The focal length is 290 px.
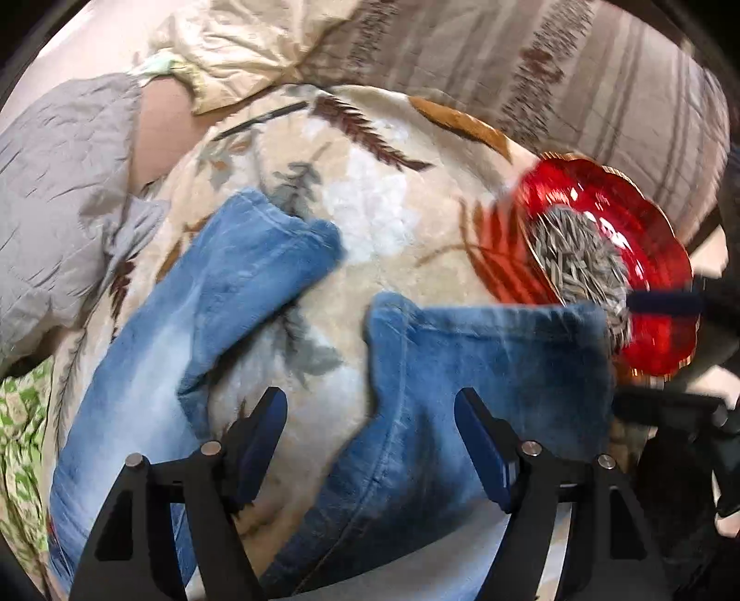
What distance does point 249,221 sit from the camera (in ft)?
0.688

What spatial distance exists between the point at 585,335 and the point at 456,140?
216 millimetres

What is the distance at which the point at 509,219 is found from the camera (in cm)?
21.5

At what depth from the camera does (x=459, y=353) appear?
0.153m

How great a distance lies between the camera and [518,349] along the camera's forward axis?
0.459 ft

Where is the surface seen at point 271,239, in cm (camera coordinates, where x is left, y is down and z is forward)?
(7.0, -5.6, 19.2)

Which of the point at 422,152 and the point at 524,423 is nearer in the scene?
the point at 524,423

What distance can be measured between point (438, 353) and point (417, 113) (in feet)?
0.869

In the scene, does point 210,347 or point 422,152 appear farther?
point 422,152

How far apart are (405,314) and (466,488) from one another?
11.0 centimetres

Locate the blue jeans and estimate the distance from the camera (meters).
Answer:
[259, 296], 0.164 meters

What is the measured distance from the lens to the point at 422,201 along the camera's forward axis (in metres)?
0.233

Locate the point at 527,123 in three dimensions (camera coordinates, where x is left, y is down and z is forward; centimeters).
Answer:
(-17.8, -21.7, 22.4)

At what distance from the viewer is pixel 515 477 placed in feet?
0.207

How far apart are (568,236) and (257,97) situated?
0.534 m

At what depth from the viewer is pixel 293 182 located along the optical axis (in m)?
0.257

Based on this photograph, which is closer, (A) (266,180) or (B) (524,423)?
(B) (524,423)

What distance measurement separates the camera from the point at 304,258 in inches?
7.02
